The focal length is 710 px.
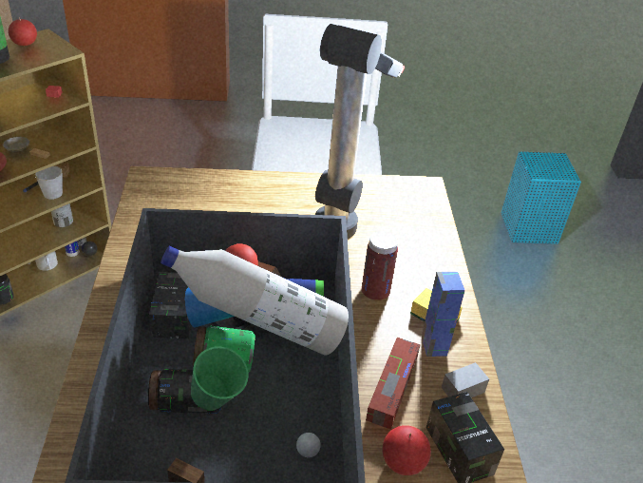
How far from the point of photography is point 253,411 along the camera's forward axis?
48.94 inches

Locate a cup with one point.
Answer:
(217, 377)

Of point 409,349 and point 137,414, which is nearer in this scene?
point 137,414

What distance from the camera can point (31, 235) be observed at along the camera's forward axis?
8.115 ft

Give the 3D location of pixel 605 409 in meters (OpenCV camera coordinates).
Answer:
(0.903, 0.533, 2.285)

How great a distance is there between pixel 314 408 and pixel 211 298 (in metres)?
0.309

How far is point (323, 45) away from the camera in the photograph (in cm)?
144.8

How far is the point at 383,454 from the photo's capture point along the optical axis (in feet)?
3.807

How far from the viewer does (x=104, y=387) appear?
1.092m

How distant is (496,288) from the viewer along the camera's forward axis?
2683 millimetres

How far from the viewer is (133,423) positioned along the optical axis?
1.206 m

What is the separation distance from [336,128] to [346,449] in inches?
25.48

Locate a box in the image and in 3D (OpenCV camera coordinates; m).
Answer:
(464, 438), at (0.229, 0.315, 1.144)

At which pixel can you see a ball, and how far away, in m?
(308,445), 1.157 m

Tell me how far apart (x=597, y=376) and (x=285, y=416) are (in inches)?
59.81

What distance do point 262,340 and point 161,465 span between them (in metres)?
0.314

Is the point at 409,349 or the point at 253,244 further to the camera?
the point at 253,244

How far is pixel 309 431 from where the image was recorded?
1220mm

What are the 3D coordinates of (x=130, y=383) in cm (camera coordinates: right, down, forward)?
(-34.3, 25.5, 127.0)
